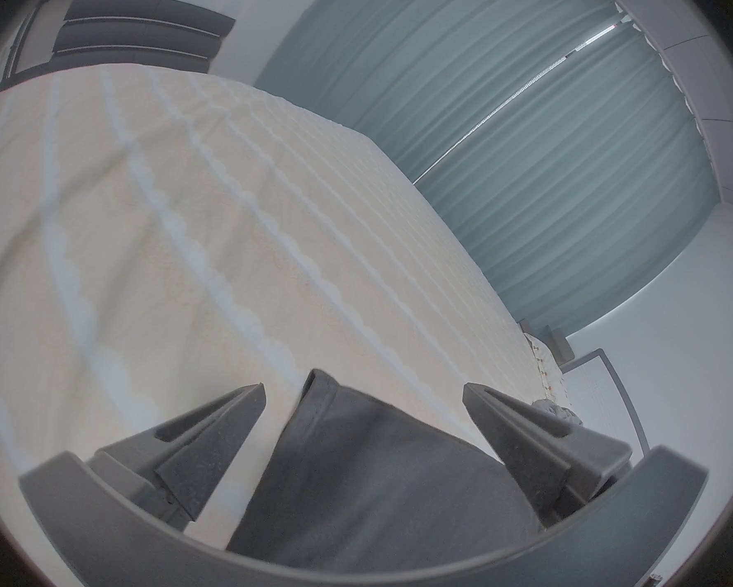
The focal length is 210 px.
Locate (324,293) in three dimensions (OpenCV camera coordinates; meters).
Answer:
(-0.037, 0.000, 0.188)

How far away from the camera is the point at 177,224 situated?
115mm

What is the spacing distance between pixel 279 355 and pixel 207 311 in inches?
2.09

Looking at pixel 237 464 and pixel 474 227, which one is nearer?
pixel 237 464

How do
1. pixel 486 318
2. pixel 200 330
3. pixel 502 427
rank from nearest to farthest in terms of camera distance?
pixel 502 427 < pixel 200 330 < pixel 486 318

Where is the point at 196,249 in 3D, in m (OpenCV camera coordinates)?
(-0.116, -0.029, 0.120)

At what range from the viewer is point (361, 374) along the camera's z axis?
0.553 feet

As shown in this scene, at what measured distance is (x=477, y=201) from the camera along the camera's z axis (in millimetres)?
1254

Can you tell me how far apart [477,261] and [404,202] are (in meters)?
1.05

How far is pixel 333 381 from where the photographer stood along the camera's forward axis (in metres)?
0.14

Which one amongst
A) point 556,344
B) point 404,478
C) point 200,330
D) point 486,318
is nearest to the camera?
point 200,330

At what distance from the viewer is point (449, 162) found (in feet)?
3.97

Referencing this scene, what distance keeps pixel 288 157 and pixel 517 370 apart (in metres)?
0.79

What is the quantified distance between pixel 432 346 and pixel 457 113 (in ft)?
5.05

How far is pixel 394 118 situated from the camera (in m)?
1.20

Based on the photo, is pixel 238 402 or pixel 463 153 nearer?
pixel 238 402

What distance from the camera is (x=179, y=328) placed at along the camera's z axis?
9.3 centimetres

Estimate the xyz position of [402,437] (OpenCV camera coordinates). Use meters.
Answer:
(0.029, 0.114, 0.150)

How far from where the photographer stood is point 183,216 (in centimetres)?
12.1

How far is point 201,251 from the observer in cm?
12.2

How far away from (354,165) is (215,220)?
0.42 metres

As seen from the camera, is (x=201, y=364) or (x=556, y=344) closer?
(x=201, y=364)

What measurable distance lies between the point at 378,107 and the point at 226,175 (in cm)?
158.0
